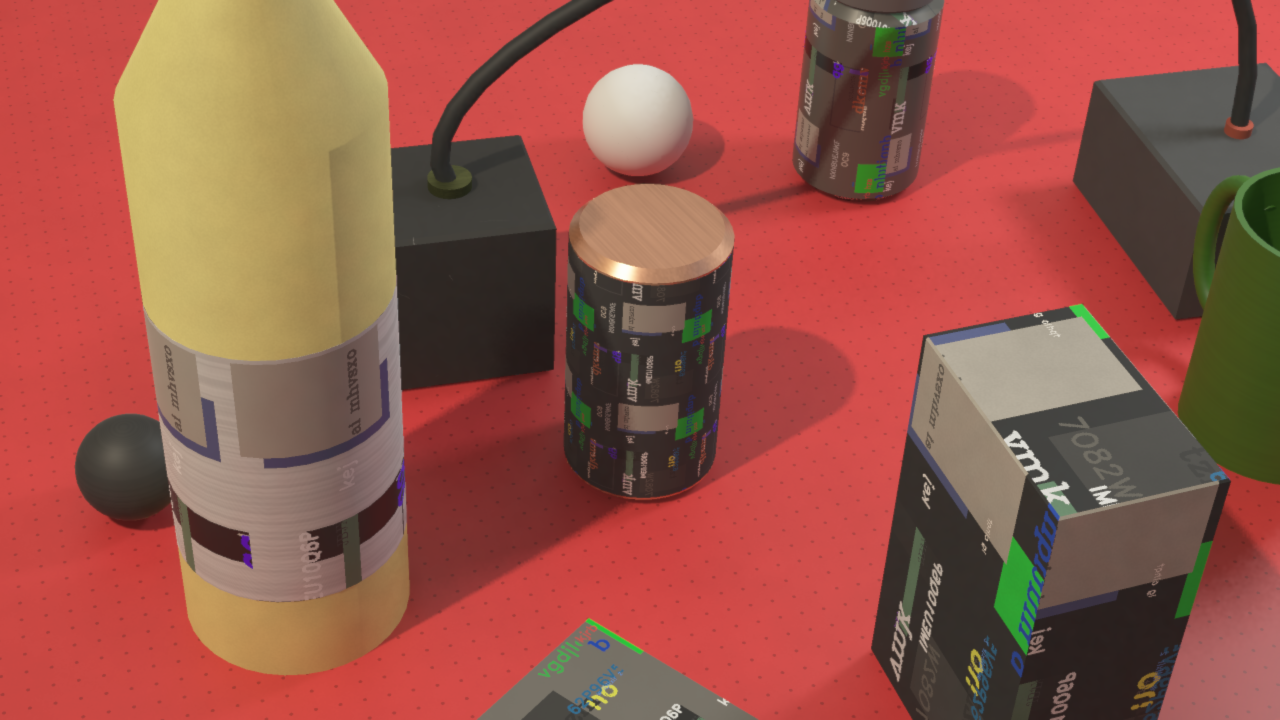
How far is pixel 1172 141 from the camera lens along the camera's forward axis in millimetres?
968

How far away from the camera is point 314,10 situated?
626 millimetres

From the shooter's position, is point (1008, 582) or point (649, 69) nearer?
point (1008, 582)

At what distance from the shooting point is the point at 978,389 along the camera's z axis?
667 millimetres

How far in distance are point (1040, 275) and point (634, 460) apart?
0.875 feet

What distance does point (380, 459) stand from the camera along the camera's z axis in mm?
727

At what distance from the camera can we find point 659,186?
81.8cm

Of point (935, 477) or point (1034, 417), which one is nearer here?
point (1034, 417)

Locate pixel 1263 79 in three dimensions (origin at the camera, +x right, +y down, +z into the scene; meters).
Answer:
(0.316, -0.142, 1.017)

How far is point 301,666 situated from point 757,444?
0.229 meters

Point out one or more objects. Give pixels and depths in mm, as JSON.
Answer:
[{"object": "box", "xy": [1041, 529], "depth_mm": 632}, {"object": "mug", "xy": [1238, 330], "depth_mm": 846}]

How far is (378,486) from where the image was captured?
73.3cm

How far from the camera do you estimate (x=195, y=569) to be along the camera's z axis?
750 millimetres

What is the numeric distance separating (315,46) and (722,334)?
0.817 ft

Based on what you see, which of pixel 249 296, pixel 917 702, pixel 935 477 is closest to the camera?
pixel 249 296

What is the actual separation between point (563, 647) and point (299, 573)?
10.4 centimetres

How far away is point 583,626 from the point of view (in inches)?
30.29

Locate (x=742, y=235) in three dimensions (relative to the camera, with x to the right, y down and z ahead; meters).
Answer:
(0.051, -0.062, 1.004)
